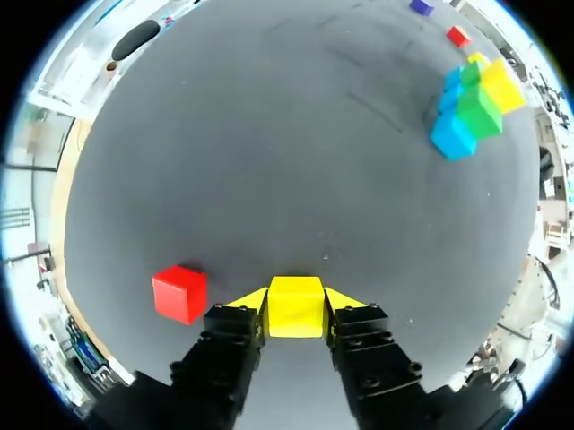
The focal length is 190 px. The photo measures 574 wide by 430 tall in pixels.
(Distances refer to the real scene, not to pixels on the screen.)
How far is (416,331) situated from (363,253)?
0.108m

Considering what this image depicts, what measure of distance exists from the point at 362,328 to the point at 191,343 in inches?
6.38

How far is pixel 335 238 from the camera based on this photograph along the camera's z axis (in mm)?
123

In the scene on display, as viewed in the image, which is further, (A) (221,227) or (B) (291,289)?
(A) (221,227)

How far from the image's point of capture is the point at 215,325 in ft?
0.210

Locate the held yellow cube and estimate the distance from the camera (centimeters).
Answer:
[294,309], 9.3 centimeters

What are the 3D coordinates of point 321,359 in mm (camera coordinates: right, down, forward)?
(23, 123, 131)

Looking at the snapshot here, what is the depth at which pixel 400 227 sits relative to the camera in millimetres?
122

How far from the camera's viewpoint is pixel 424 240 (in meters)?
0.123

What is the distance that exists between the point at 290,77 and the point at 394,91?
8.7 cm

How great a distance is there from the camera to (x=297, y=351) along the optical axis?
130 mm

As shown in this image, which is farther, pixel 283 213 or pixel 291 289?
pixel 283 213

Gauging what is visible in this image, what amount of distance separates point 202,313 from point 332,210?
13.0cm

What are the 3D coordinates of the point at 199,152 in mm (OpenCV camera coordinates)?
(-71, -49, 120)

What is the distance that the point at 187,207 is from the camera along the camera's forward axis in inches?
4.84

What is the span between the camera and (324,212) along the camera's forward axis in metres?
0.122

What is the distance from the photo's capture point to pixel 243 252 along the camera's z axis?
0.409 feet
